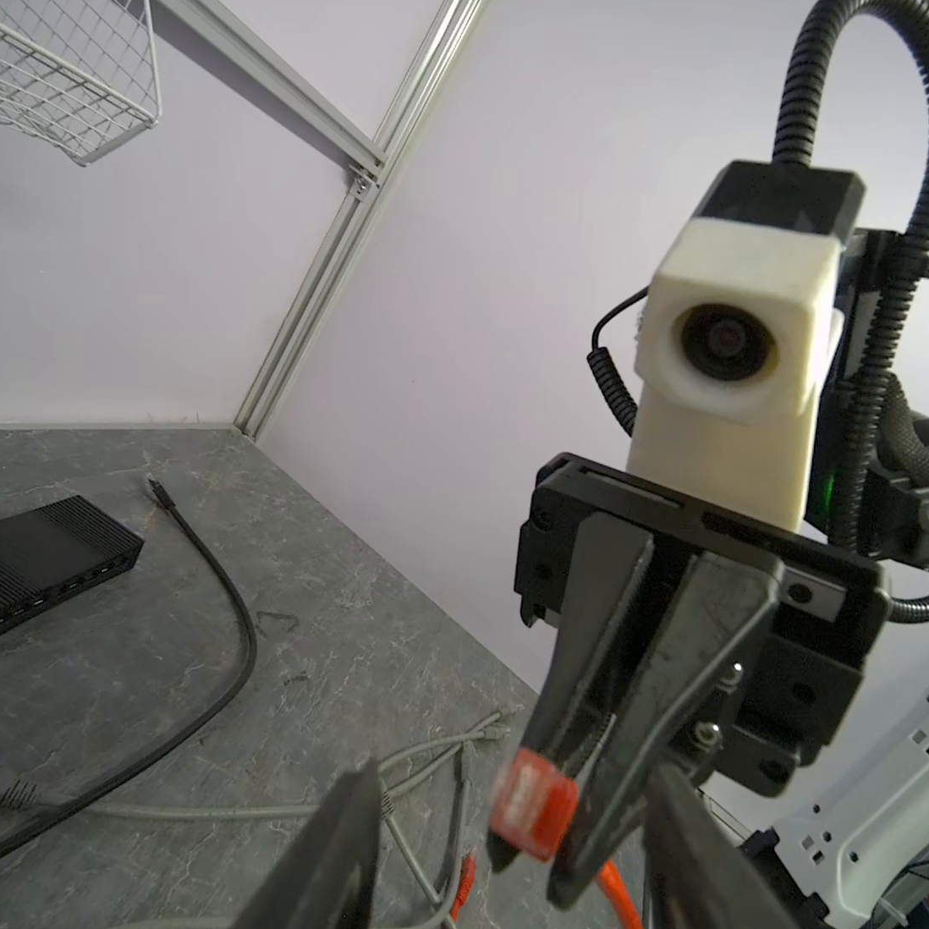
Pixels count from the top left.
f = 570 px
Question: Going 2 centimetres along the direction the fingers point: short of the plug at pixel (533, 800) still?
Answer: No

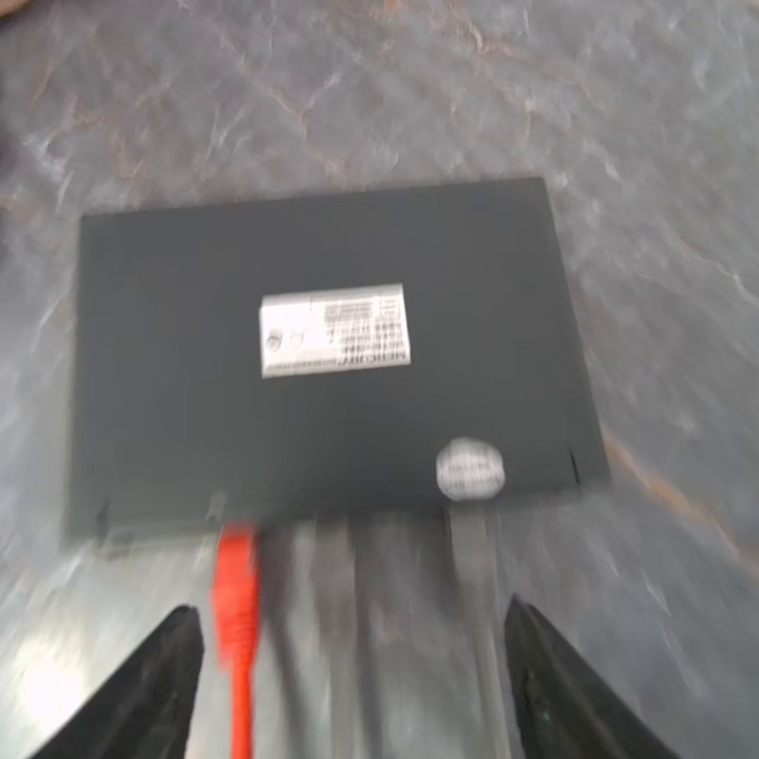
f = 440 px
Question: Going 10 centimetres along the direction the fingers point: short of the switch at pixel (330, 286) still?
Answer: No

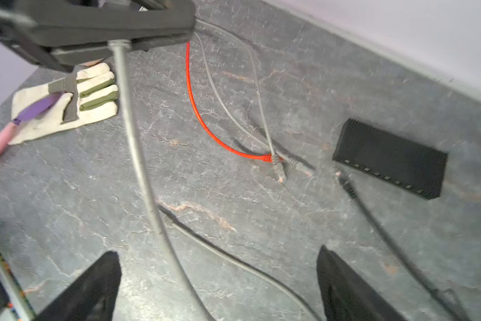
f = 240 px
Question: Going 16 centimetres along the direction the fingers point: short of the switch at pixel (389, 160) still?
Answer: Yes

